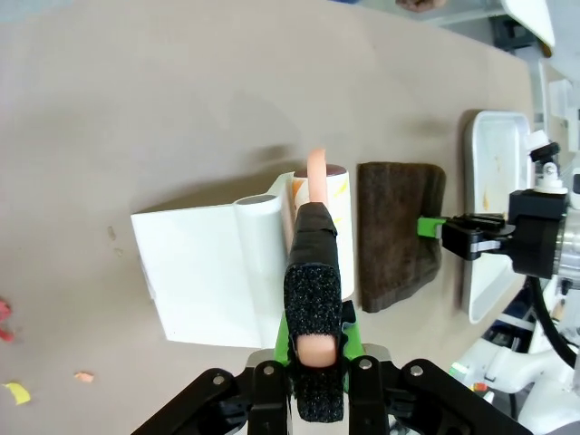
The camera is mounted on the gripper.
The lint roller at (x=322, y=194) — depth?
I'd estimate 16.8 centimetres.
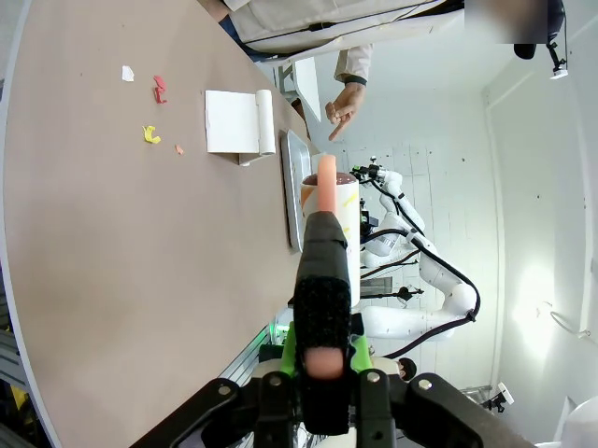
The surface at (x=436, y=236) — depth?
I'd estimate 393.9 centimetres.
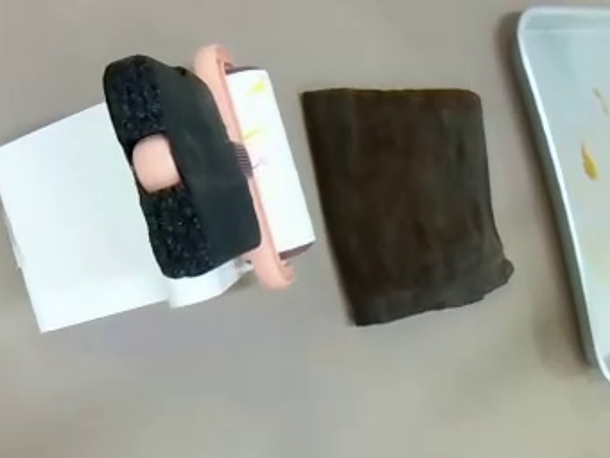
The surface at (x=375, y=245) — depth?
I'd estimate 44.1 centimetres.
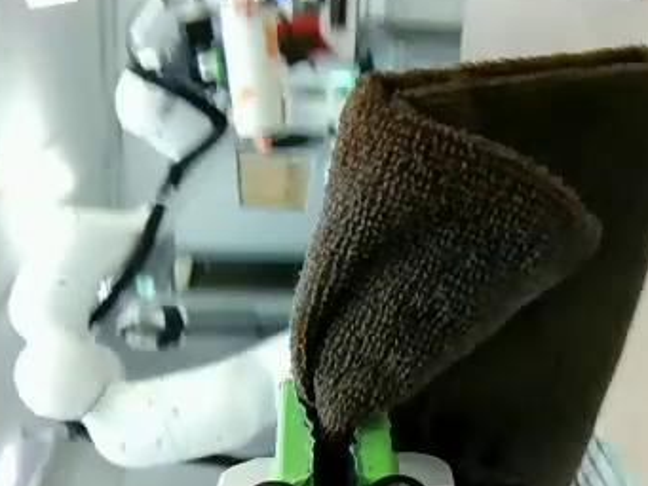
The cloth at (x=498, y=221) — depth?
I'd estimate 10.4 centimetres.
